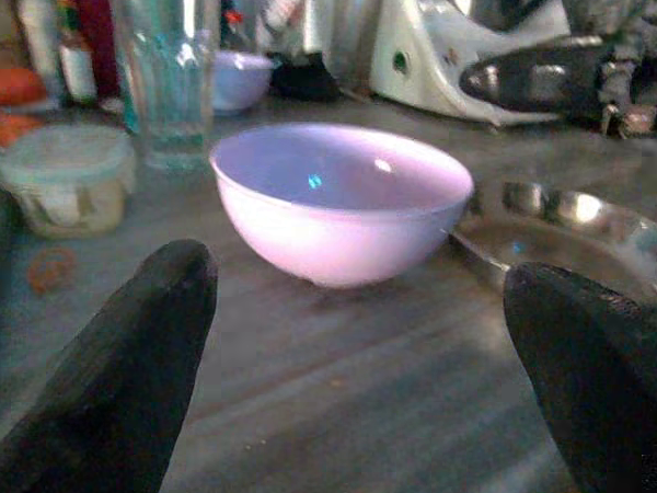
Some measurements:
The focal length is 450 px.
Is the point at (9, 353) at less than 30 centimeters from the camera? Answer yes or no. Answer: yes
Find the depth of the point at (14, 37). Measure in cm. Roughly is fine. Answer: about 48 centimeters
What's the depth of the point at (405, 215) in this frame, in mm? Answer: about 186 millimeters
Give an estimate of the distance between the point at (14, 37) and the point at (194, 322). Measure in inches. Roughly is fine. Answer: about 22 inches
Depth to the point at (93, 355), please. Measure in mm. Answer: about 60 millimeters
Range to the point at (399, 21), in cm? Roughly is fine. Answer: about 61 centimeters
